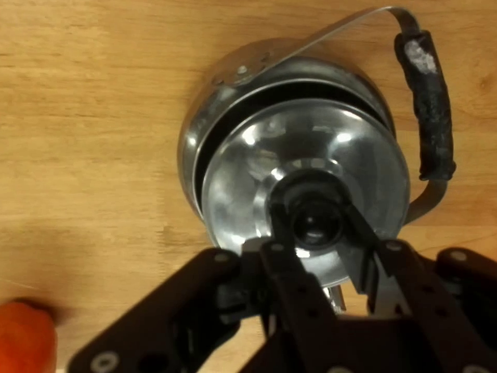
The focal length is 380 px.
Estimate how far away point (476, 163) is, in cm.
27.0
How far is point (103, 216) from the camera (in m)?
0.272
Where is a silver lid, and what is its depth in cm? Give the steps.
Pixel: (309, 133)
Edges: (203, 182), (405, 162)
Apparent size = √((405 − 203)² + (182 − 162)²) = 203 px
Real size ≈ 9.2 cm
Depth = focal length × real size ÷ apparent size = 380 × 9.2 ÷ 203 = 17.2 cm
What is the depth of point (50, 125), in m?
0.237
